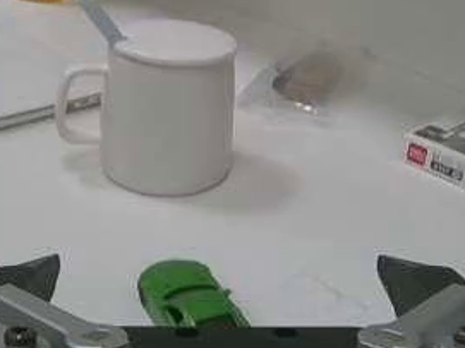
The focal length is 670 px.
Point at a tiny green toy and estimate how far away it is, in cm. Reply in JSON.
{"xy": [182, 294], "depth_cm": 31.8}
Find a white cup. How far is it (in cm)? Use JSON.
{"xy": [167, 110], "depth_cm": 42.0}
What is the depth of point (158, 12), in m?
0.842
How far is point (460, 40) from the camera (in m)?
0.651
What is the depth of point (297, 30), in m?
0.813
